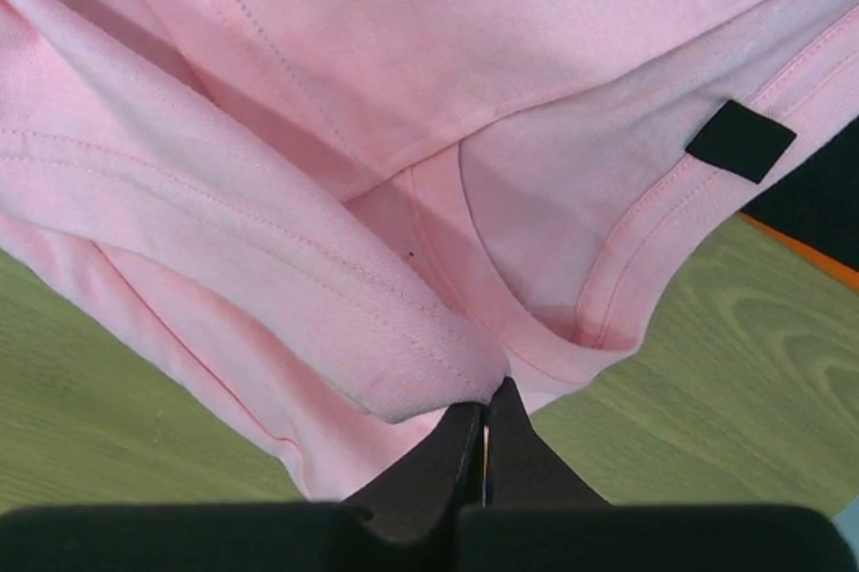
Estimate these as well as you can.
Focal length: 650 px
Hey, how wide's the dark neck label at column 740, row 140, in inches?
roughly 0.8 in
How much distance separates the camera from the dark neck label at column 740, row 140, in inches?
The dark neck label at column 740, row 140 sits about 6.1 in away.
